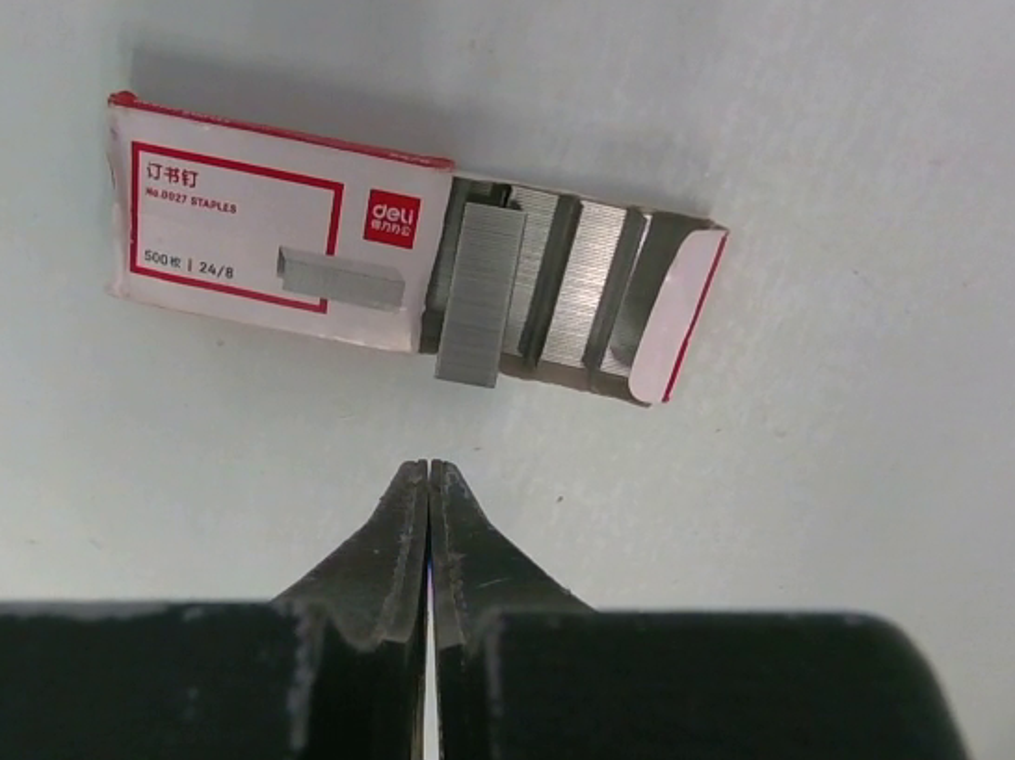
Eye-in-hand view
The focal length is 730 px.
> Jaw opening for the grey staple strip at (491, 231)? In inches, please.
0.5 inches
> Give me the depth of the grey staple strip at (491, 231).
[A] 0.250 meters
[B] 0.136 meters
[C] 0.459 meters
B
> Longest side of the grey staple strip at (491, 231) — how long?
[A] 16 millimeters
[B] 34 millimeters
B
